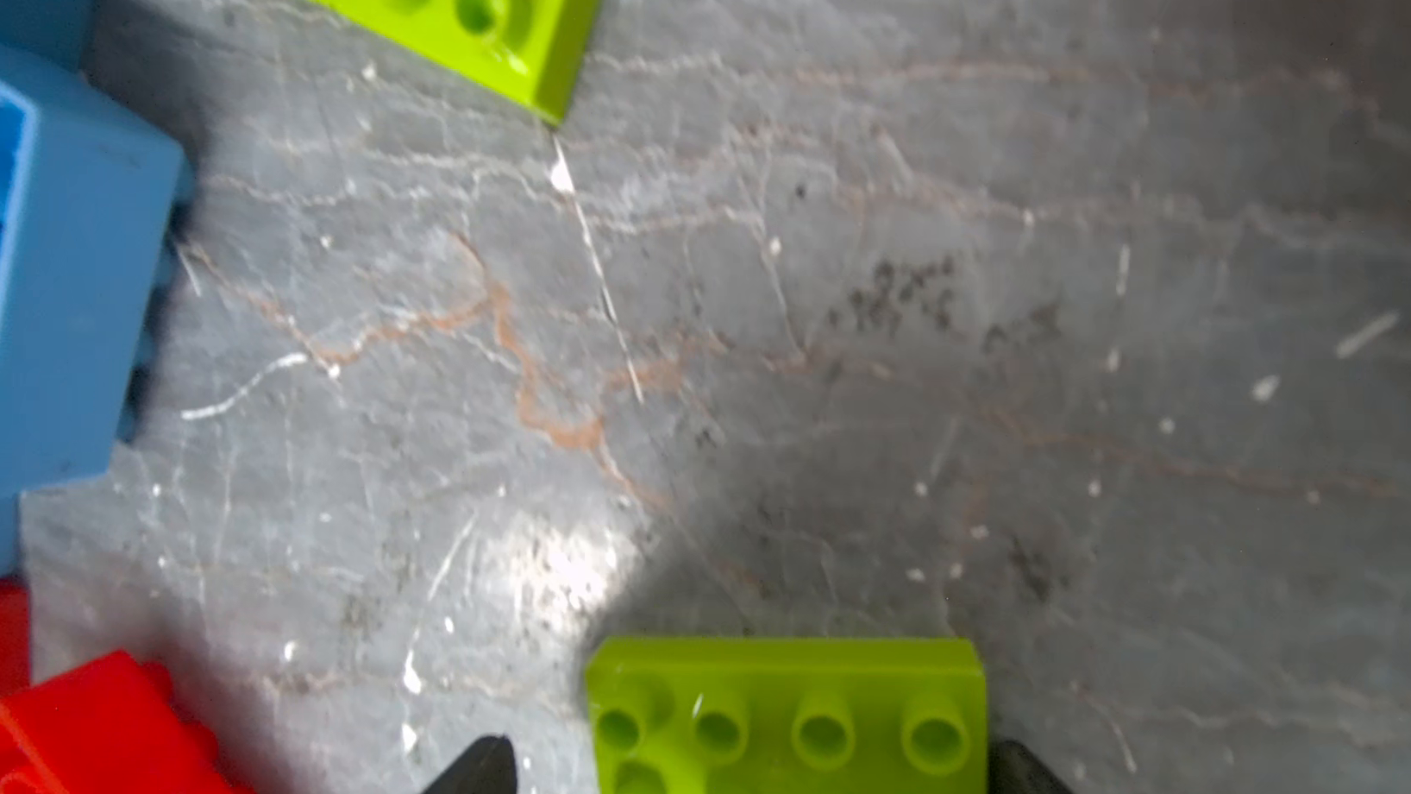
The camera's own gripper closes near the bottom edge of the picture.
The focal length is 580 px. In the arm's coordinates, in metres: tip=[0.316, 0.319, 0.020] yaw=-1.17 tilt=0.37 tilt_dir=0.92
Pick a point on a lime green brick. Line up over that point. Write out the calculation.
Lime green brick: at (790, 778)
Spot straight below the gripper: (744, 765)
Error right in the picture ≈ 0.008 m
Error up in the picture ≈ 0.002 m
Picture right, in the arm's axes = (cos(yaw), sin(yaw)) = (cos(-1.17), sin(-1.17)) = (0.390, -0.921)
Picture up, in the arm's axes = (-sin(yaw), cos(yaw)) = (0.921, 0.390)
Move = error right × picture right + error up × picture up = 0.008 × (0.390, -0.921) + 0.002 × (0.921, 0.390) = (0.005, -0.007) m
Goal = tip + move = (0.316, 0.319) + (0.005, -0.007) = (0.321, 0.312) m
Length of the move = √(0.005² + (-0.007)²) = 0.009 m
Lined up to begin with (within 0.02 m)? 0.009 < 0.02, so yes
